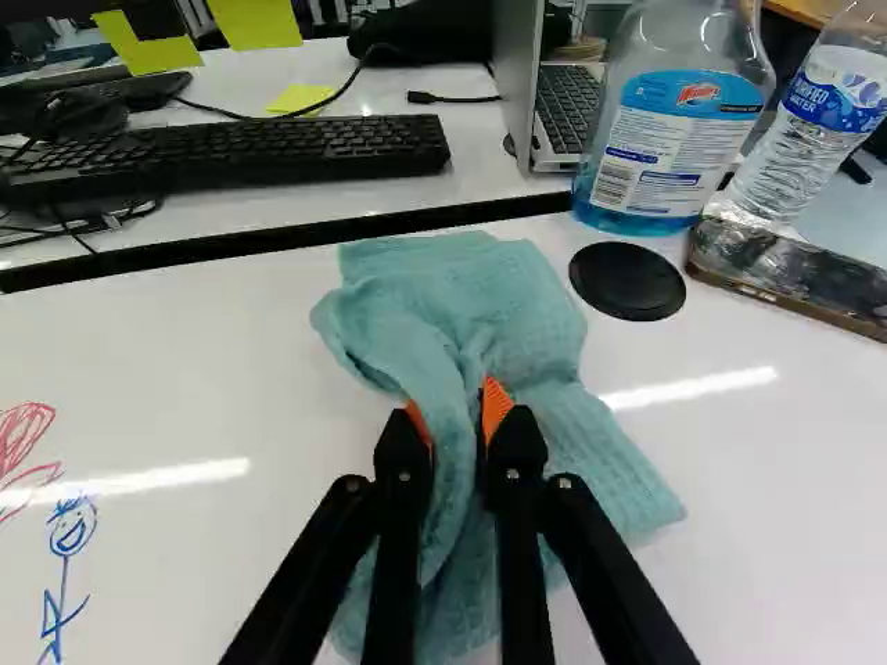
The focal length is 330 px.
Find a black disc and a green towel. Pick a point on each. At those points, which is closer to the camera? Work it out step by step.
Black disc: pixel (620, 277), depth ≈ 26.6 cm
Green towel: pixel (430, 315), depth ≈ 23.1 cm
Comparison: 23.1 < 26.6
Closer: green towel
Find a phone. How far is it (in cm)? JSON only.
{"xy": [796, 276], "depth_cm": 25.4}
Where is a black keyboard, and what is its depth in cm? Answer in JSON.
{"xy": [143, 162], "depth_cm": 31.1}
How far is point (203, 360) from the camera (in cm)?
22.6
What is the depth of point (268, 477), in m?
0.183
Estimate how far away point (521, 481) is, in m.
0.124
